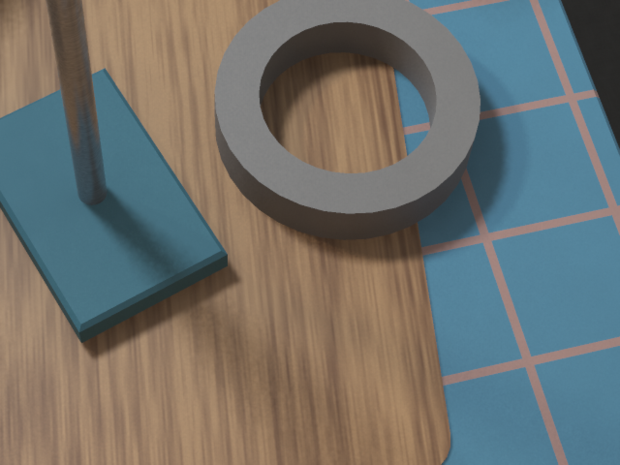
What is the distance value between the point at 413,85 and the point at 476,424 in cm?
16.2

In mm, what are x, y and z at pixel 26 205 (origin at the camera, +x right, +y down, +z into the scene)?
(-117, -11, 665)

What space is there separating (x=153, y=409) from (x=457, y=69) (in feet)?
0.65

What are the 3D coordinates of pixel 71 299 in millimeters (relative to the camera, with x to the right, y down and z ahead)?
(-96, 27, 646)

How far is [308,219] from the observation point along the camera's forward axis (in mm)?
670

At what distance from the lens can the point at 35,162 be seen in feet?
2.21

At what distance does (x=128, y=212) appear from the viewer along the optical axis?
666mm

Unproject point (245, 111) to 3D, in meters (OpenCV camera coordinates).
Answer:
(-0.027, -0.051, 0.680)

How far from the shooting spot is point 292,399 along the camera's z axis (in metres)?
0.65

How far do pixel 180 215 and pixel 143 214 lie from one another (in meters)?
0.01

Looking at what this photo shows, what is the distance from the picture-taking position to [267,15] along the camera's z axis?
2.307 feet

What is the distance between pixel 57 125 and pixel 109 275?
75 mm

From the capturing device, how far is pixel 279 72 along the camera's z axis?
715mm

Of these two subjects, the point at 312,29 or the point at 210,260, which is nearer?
the point at 210,260

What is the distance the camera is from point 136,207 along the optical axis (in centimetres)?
66.7

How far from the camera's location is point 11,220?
0.67m

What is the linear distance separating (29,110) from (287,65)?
0.12m

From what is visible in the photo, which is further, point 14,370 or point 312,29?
point 312,29

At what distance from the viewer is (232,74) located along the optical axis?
688 millimetres

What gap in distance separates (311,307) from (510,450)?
100 mm
